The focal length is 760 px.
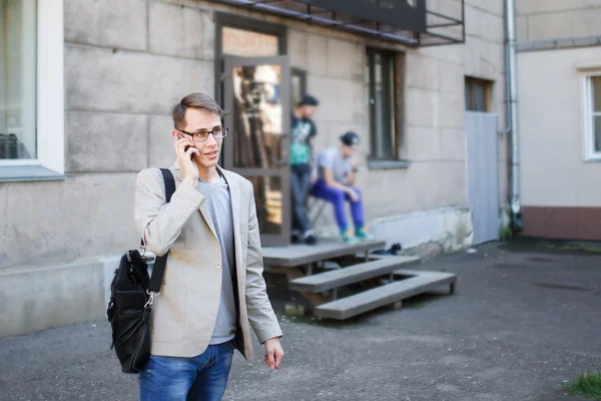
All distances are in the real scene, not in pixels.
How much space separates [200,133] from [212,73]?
556 centimetres

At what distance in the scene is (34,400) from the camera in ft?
15.5

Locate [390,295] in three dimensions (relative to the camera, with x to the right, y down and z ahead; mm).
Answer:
(899, 949, 7570)

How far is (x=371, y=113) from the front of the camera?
36.2ft

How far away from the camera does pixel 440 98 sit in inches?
488

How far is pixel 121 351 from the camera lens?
2541mm

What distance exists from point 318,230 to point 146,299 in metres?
7.05

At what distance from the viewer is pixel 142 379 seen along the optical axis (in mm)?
2574

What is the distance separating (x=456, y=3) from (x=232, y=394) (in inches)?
372

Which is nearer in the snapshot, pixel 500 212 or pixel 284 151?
pixel 284 151

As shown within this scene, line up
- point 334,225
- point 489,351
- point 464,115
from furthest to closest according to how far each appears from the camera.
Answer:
point 464,115
point 334,225
point 489,351

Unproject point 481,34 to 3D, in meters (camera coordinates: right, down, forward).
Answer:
(3.31, -3.04, 13.84)

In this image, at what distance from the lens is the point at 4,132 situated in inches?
260

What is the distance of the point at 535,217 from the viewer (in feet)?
47.9

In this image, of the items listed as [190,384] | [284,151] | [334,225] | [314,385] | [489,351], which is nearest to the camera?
[190,384]

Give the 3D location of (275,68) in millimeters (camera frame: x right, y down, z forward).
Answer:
(-266, -1427, 8180)

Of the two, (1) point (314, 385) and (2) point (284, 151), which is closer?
(1) point (314, 385)

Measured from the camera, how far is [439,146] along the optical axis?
12352mm

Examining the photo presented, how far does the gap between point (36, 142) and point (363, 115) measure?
4987 millimetres

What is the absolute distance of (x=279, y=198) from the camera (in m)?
8.33

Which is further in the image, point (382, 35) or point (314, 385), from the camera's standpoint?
point (382, 35)

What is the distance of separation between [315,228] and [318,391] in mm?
4575

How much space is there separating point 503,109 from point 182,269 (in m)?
13.1
